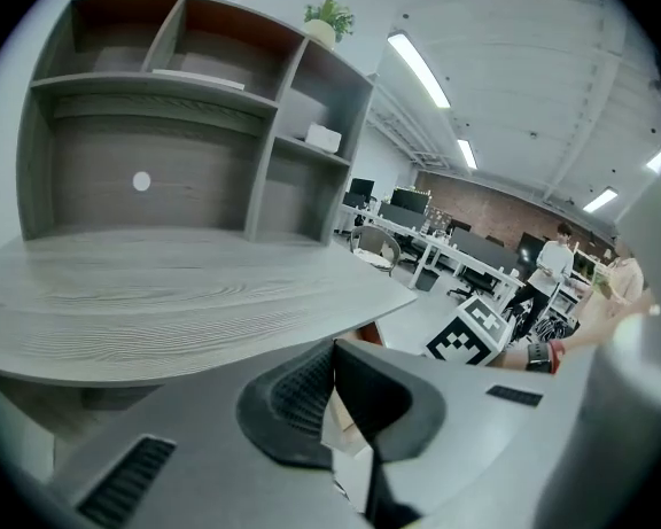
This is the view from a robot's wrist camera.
Answer this for the image: point 477,192 closer to the camera than point 417,345? (yes/no)

No.

Is it the case that point 445,202 lies farther from the camera than point 426,150? (yes/no)

Yes.

Point 288,296 — depth?

Roughly 0.27 m.

Work out how far point 329,152 is from the camera's viewpoint.

0.41 m from the camera.

Guess how far point 418,314 is from the lens.

Roughly 1.78 m from the viewpoint.

Can you estimate how far point 445,202 is from point 418,314?

Roughly 3.73 m in a straight line.

